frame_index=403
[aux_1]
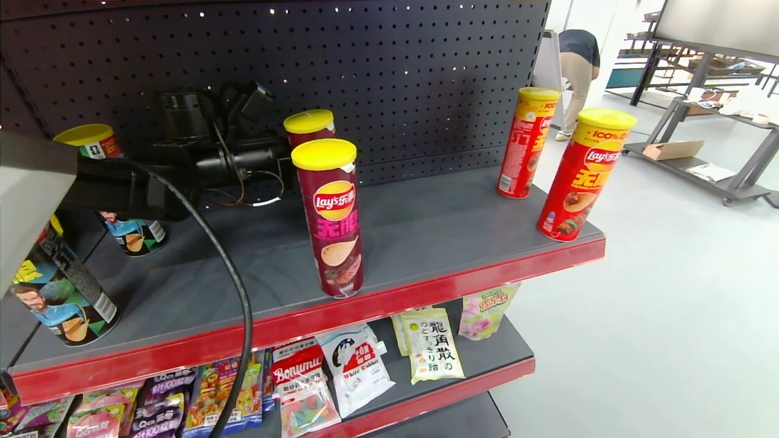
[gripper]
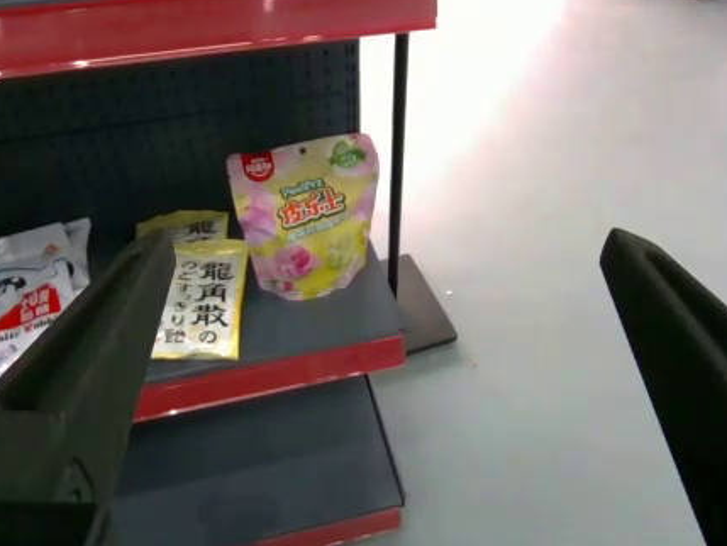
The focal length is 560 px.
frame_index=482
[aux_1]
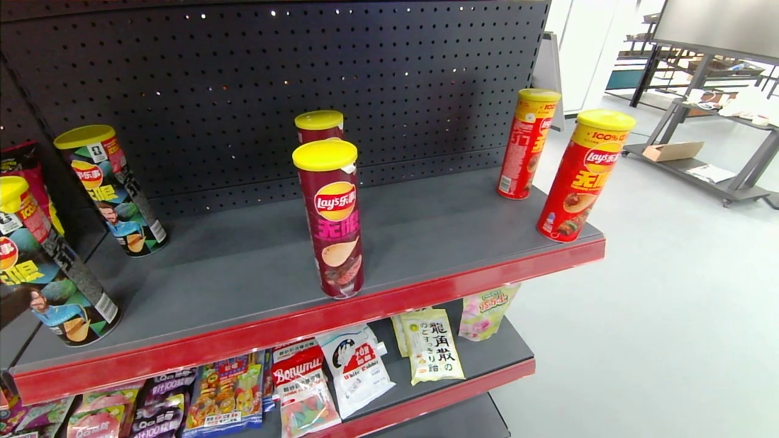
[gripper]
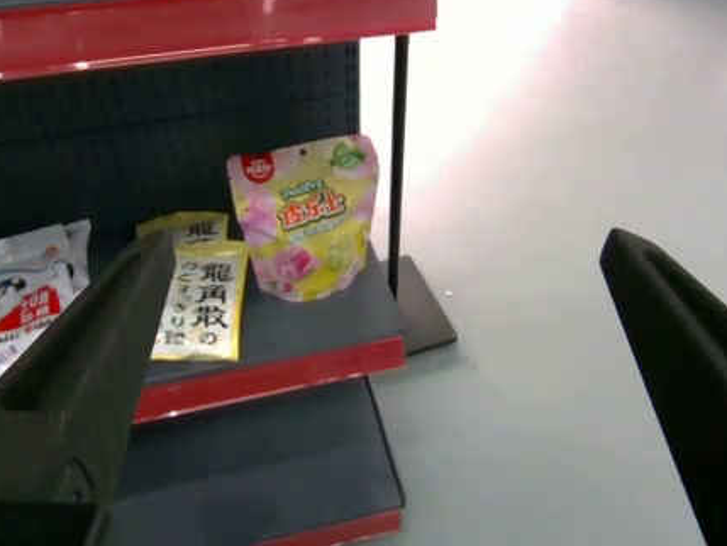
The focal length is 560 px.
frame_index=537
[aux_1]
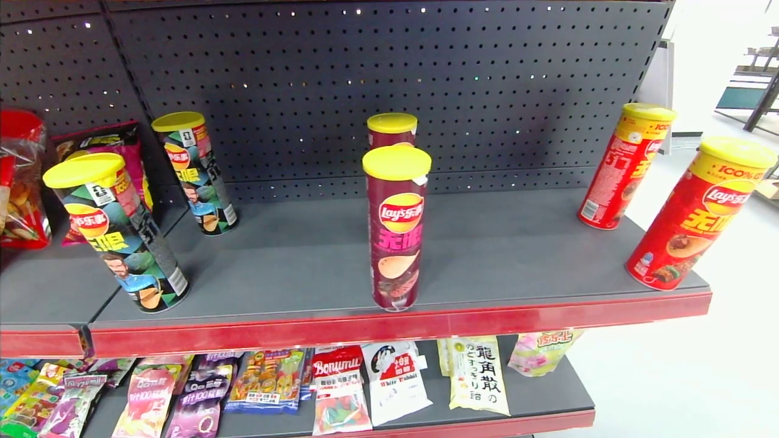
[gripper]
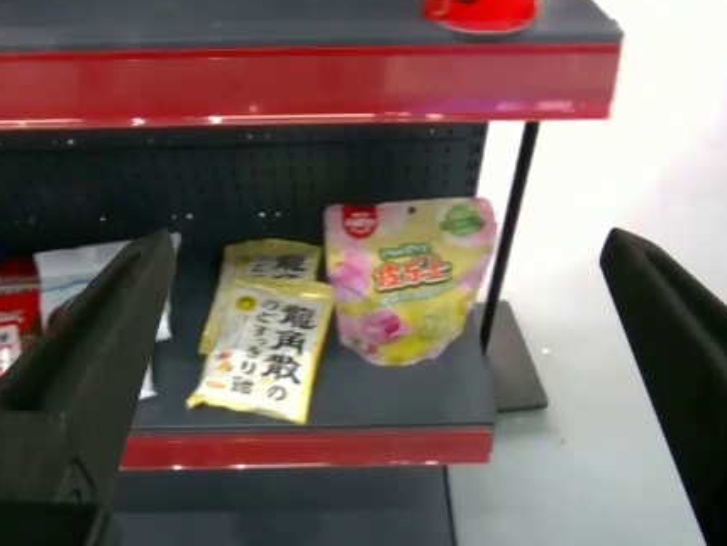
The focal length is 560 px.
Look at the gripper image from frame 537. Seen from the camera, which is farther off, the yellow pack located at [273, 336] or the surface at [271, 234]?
surface at [271, 234]
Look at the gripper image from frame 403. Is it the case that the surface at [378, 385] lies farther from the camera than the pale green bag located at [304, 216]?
yes
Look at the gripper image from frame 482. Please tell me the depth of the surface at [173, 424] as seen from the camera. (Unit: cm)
104.9
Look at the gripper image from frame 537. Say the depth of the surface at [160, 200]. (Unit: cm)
75.1
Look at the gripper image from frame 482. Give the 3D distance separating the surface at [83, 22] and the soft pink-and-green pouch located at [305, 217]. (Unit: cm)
34.3
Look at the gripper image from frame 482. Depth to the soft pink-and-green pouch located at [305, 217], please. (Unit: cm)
65.9
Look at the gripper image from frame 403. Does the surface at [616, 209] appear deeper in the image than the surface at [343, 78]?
yes
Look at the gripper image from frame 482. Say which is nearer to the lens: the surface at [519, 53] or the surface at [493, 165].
surface at [493, 165]
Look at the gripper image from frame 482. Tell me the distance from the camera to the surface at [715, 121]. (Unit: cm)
199.5
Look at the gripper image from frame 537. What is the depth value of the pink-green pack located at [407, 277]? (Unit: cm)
58.6
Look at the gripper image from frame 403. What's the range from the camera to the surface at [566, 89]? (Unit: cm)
207.3
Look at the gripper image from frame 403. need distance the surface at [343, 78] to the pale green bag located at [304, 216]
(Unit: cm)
23.4
